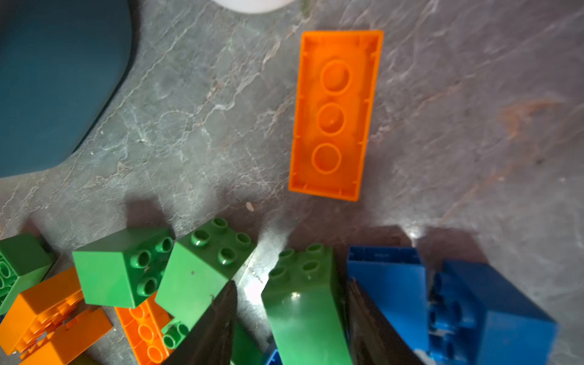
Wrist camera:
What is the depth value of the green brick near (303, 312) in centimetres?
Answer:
8.6 cm
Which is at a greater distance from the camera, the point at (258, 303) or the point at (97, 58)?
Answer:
The point at (258, 303)
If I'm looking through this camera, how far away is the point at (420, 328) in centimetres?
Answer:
9.1 cm
